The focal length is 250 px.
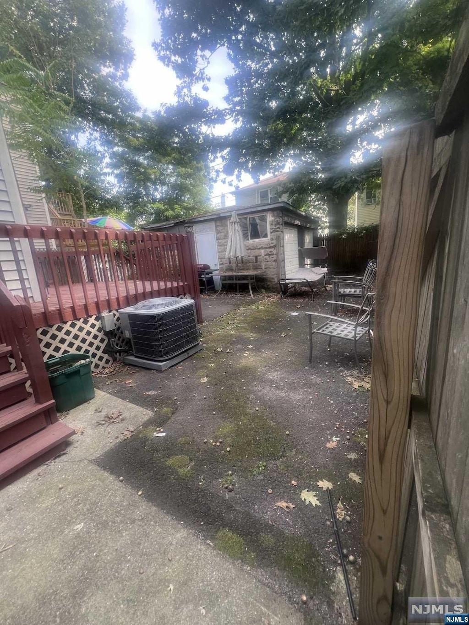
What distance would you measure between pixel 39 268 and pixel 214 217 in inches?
310

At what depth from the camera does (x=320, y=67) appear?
809 centimetres

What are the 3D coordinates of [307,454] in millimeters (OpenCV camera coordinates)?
(582, 1142, 2035)

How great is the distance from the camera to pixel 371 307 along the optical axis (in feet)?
9.95

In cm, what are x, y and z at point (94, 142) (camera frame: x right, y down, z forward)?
(-827, -1008, 1502)

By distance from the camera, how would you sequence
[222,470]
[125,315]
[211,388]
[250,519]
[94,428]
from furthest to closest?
[125,315] > [211,388] > [94,428] > [222,470] > [250,519]

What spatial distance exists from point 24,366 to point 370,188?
524 inches

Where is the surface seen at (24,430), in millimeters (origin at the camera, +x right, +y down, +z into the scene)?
(-1811, 1017, 2186)

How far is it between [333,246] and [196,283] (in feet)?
27.7

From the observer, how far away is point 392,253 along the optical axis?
776 millimetres

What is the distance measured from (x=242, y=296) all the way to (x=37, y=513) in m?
7.79

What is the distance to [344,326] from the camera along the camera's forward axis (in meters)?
3.77

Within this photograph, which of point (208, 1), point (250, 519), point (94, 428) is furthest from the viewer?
point (208, 1)

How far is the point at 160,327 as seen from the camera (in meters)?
3.61

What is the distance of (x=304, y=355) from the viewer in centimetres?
385

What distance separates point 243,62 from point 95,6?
8302mm

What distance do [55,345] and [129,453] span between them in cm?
209

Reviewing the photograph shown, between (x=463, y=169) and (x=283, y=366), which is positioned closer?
(x=463, y=169)

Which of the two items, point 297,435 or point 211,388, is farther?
point 211,388

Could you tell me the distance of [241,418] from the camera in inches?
98.7

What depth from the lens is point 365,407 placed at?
2572mm

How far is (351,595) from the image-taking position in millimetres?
1194

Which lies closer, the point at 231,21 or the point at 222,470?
the point at 222,470
